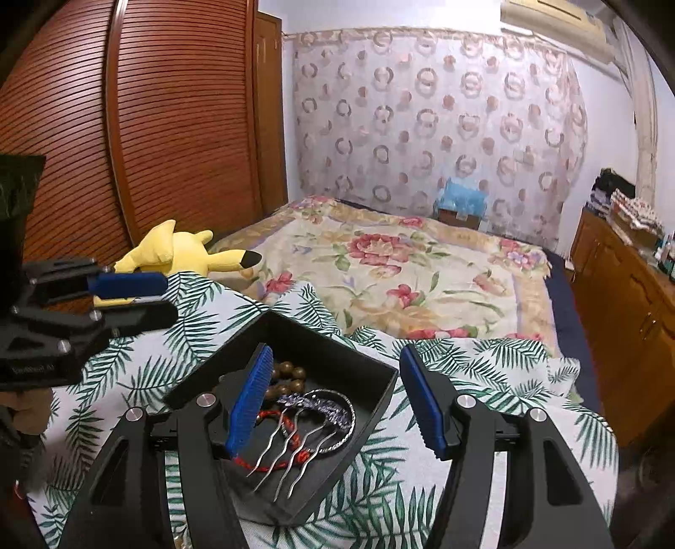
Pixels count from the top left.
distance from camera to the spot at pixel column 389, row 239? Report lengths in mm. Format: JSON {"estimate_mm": 1110}
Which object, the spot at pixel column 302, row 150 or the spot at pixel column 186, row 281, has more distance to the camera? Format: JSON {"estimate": "spot at pixel column 302, row 150"}
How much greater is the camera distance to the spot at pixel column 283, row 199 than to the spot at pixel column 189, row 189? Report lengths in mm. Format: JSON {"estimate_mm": 1398}
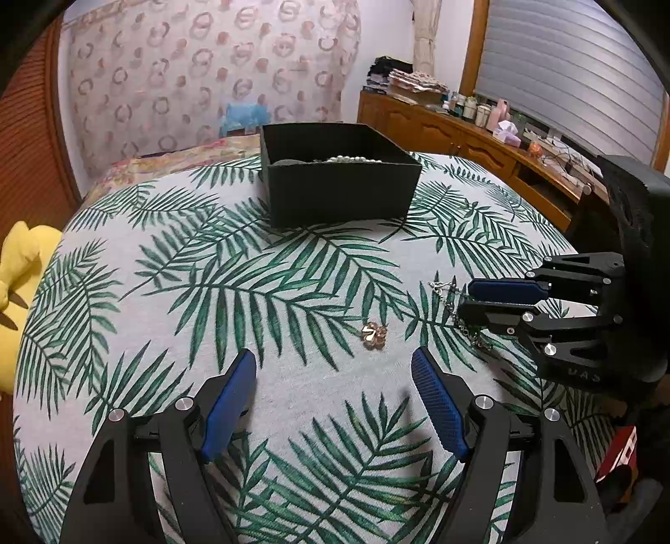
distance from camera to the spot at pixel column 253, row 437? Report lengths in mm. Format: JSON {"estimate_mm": 104}
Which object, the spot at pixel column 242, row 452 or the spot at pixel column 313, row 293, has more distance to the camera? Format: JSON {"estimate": "spot at pixel column 313, row 293"}
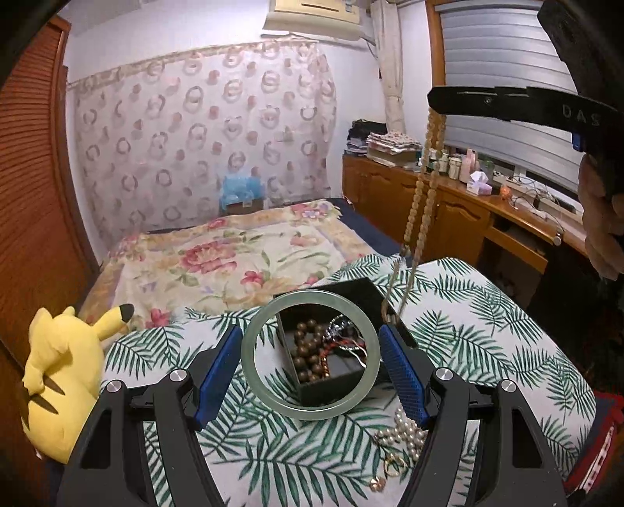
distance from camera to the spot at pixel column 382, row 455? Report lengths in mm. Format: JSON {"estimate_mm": 172}
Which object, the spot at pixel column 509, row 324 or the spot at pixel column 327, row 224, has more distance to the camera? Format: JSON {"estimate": "spot at pixel column 327, row 224"}
